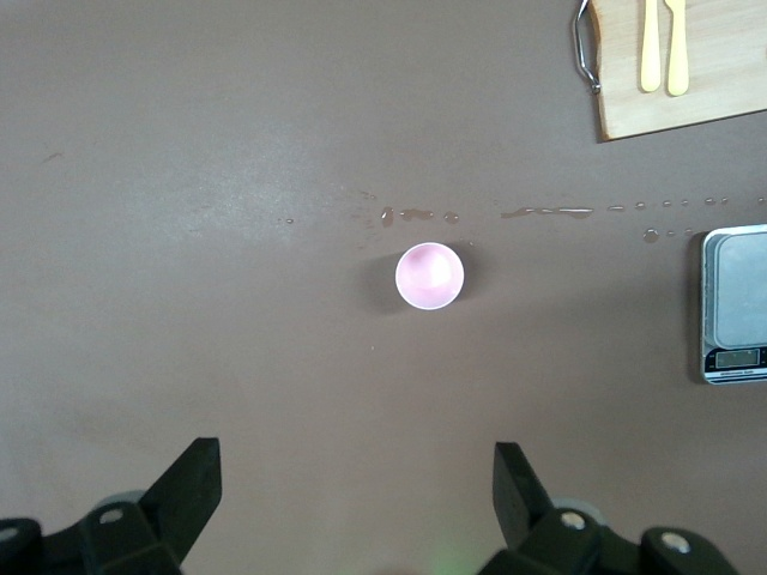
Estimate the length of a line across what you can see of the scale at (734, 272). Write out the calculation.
True size ≈ 20.2 cm
Edges: (734, 228), (734, 382)
Size in the image = 382 − 228 = 154 px
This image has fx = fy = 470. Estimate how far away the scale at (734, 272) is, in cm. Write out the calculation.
Distance from the camera = focal length × true size / size in the image = 470 × 20.2 / 154 = 61.6 cm
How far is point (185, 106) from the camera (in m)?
0.58
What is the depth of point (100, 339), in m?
0.64
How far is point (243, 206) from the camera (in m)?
0.60
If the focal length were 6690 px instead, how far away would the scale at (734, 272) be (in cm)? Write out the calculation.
Distance from the camera = focal length × true size / size in the image = 6690 × 20.2 / 154 = 877.5 cm
